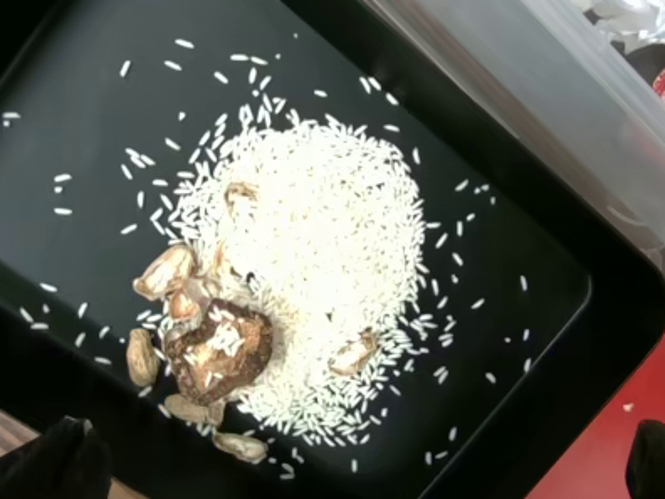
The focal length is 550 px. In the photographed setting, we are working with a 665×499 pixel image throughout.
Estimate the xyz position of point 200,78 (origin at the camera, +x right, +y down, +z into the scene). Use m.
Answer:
(-0.051, -0.067, 0.216)

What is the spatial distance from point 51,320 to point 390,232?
0.473ft

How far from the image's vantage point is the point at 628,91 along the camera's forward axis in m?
0.126

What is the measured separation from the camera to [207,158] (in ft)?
0.725

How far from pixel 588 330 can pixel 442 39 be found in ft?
0.457

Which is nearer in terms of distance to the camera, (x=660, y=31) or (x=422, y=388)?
(x=660, y=31)

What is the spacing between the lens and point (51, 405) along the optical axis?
0.702 ft

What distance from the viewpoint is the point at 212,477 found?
23.5 cm

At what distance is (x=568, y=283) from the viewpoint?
0.240 m

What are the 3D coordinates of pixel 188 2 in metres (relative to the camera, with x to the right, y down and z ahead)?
(-0.054, -0.094, 0.212)

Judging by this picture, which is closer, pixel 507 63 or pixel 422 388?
pixel 507 63

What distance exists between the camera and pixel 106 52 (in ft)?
0.701

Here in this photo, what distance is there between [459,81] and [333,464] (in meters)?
0.176

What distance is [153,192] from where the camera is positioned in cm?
22.2

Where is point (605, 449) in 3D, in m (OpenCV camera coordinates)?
(0.133, 0.098, 0.255)

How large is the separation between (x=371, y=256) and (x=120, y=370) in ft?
0.384

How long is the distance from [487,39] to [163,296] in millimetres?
163

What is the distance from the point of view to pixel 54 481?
83 millimetres

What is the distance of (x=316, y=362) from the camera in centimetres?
23.4

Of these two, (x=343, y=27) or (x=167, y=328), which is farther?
(x=167, y=328)

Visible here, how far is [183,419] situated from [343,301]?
87 millimetres

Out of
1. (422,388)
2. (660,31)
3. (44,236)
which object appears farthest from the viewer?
(422,388)

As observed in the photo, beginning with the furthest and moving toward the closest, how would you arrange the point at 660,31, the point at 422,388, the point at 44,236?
the point at 422,388, the point at 44,236, the point at 660,31
